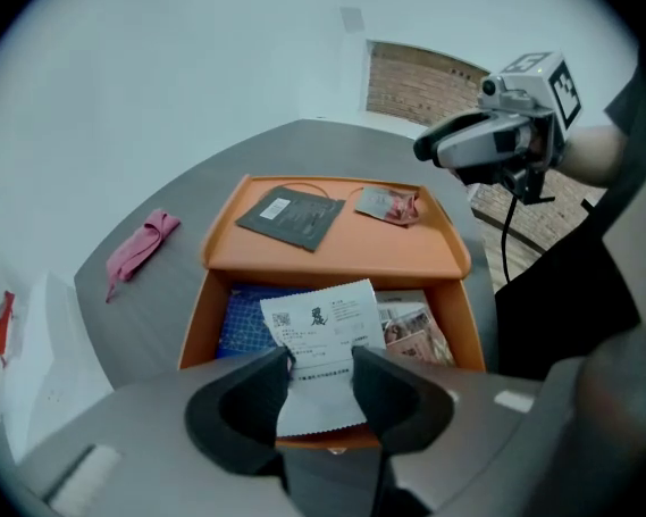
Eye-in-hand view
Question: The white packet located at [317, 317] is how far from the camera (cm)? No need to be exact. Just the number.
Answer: 11

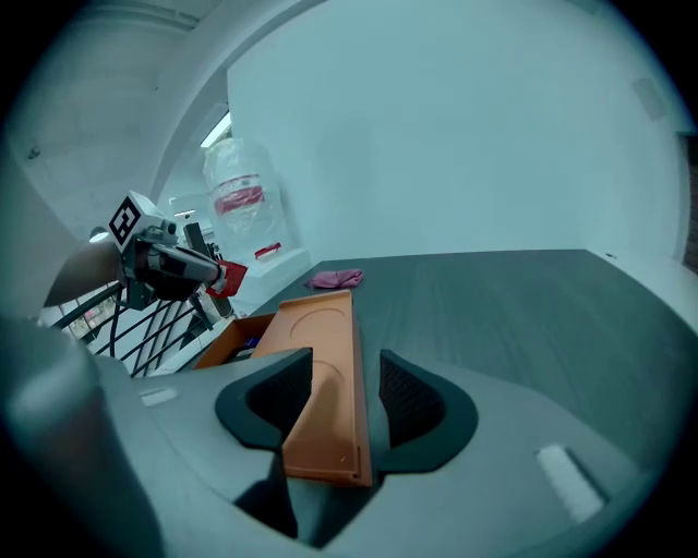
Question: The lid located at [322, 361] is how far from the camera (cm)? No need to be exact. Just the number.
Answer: 16

